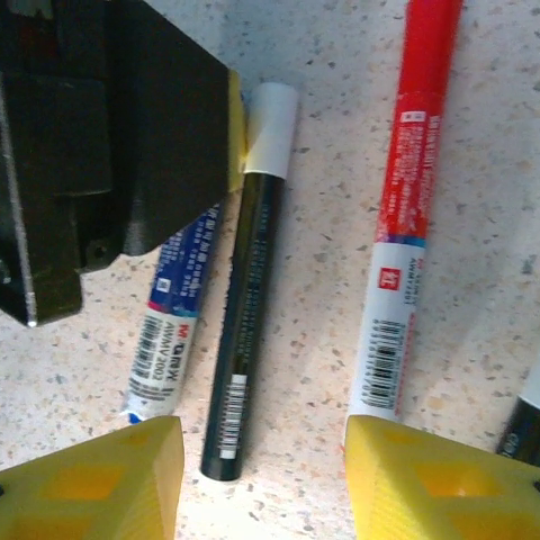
Looking from the camera, should the label 'the red marker at (431, 19) is on the left of the blue marker at (183, 263)' be rejected?
Answer: Yes.
If you reflected this image in a mirror held along its side edge, would the reflection show the blue marker at (183, 263) to the left or right of the red marker at (431, 19)?
Answer: Right.
If the gripper ignored the item closer to the image's top edge, which of the blue marker at (183, 263) or the red marker at (431, 19) would it pick?
Answer: The blue marker.
